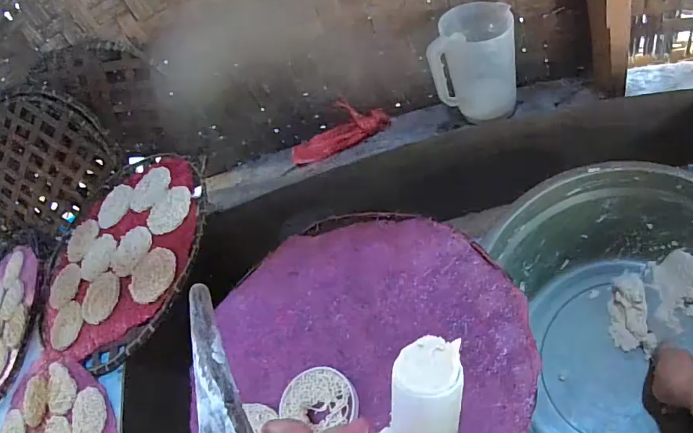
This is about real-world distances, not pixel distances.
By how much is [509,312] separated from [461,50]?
40.0 cm

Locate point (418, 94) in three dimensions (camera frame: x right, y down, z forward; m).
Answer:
(0.119, -0.218, 0.828)

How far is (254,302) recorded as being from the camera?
572 millimetres

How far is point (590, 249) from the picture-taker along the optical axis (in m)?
0.638

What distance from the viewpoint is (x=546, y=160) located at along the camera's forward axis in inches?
29.19

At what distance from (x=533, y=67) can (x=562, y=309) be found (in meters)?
0.430

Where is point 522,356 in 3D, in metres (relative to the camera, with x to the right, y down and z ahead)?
(0.161, 0.128, 0.407)

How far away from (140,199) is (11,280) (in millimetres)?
394

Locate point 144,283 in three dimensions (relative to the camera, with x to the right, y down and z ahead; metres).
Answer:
(-0.279, 0.080, 0.614)

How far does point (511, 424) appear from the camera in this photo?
0.373 metres

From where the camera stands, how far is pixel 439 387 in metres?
0.190

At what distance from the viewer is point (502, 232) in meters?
0.561

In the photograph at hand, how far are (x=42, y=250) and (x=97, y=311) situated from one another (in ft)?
1.015

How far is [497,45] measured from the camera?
2.141ft

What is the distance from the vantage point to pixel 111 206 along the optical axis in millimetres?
757

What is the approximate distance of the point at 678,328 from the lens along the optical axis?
54.2 cm
